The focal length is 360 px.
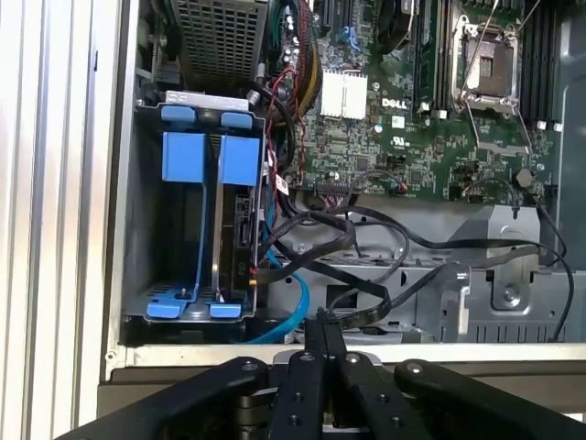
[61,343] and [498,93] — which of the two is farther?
[498,93]

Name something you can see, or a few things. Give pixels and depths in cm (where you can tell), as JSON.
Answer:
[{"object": "metal cage", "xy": [128, 211], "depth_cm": 18.1}, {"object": "green board", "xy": [403, 119], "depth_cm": 35.9}, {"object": "glossy blue cable", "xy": [298, 306]}]

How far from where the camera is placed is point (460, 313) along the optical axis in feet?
0.720

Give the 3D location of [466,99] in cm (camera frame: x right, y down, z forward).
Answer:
(17.7, -12.7, 36.6)

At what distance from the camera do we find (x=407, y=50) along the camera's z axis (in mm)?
360

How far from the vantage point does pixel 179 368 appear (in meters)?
0.180

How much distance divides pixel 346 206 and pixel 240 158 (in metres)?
0.165

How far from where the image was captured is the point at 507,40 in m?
0.376

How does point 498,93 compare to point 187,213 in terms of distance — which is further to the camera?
point 498,93

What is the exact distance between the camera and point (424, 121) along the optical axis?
1.191 feet

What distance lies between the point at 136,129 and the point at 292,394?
156 millimetres

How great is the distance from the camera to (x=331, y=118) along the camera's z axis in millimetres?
342

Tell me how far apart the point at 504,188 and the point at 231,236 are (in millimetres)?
318

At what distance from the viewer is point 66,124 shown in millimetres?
324

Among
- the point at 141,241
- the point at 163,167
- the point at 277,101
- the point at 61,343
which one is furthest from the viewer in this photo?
the point at 61,343

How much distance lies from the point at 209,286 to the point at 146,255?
47 mm

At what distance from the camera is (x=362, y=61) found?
351 millimetres

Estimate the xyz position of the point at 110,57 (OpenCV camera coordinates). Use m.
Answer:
(-0.169, -0.155, 0.333)
